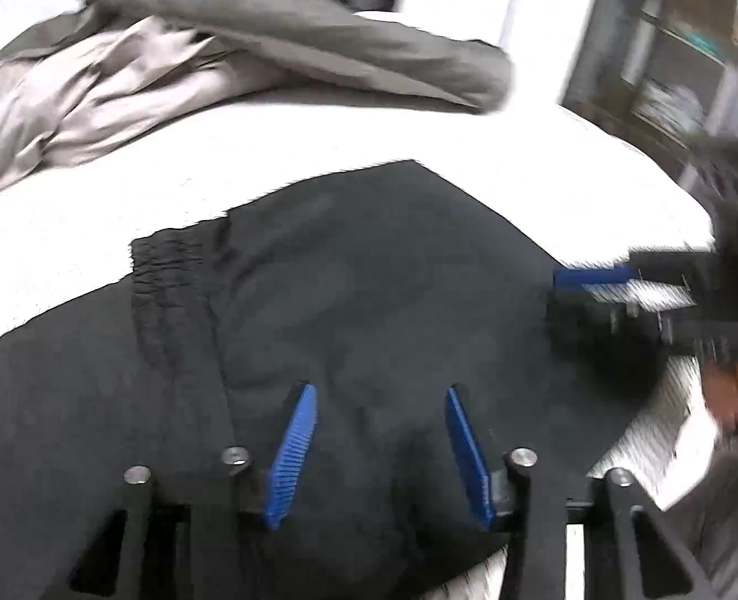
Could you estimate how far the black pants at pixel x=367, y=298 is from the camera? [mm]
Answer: 198 mm, roughly.
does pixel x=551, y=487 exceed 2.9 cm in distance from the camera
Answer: yes
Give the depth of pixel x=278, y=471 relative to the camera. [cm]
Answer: The depth is 7.5 cm.
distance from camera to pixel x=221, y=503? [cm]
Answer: Around 6.0 cm.
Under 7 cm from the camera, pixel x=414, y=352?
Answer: no
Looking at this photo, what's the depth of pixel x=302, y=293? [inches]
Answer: I'd estimate 7.7 in.
